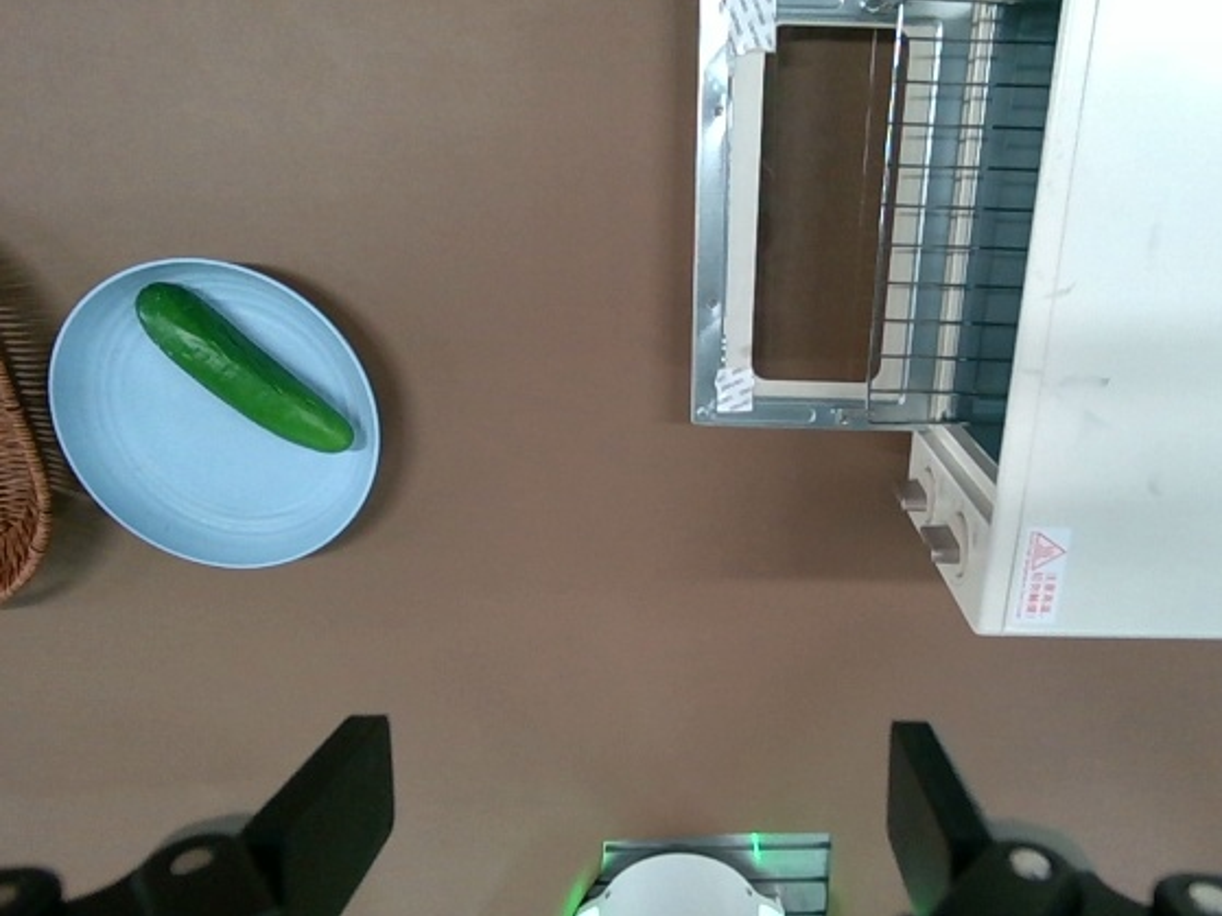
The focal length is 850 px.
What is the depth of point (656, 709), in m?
0.696
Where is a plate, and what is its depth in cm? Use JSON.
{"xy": [182, 468], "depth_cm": 61.3}
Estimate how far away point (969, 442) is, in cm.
48.2
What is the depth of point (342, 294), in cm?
58.3
